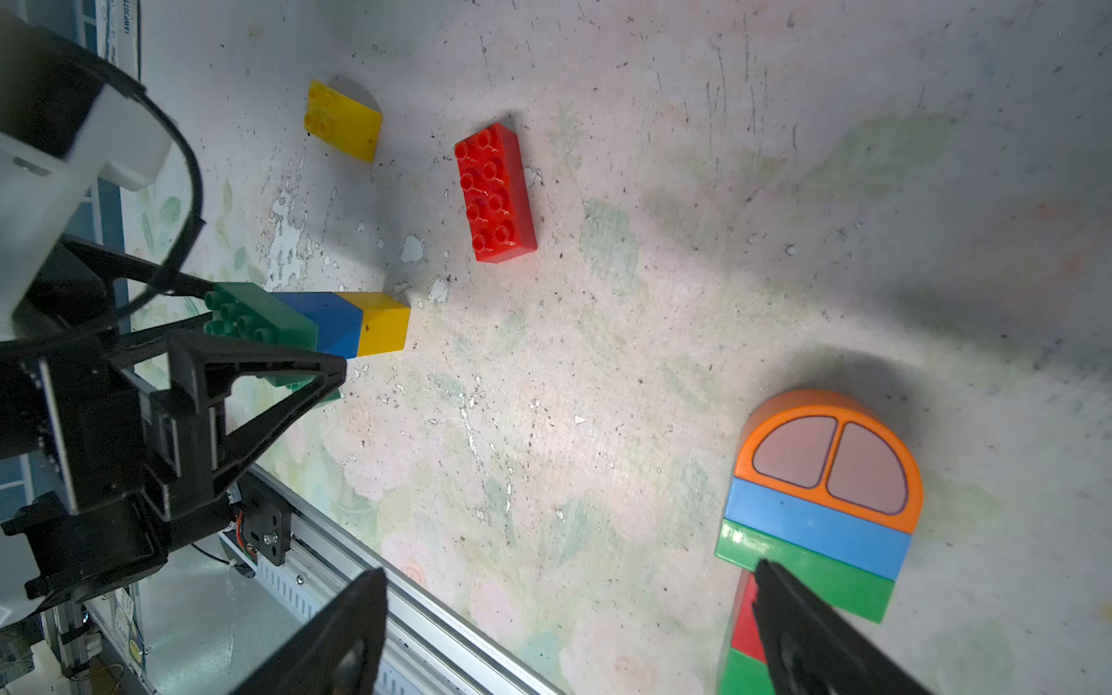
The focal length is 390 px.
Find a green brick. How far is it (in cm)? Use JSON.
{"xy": [843, 585], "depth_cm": 15.7}
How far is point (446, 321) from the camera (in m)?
0.273
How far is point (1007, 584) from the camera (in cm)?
15.9
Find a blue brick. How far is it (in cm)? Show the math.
Pixel: (870, 546)
Opposite edges: (809, 549), (823, 506)
Apparent size = sqrt((823 - 809)^2 + (549 - 506)^2) = 45 px
Physical size ≈ 1.8 cm
Depth = focal length * physical size / apparent size = 390 * 1.8 / 45 = 15.6 cm
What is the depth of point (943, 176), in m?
0.152
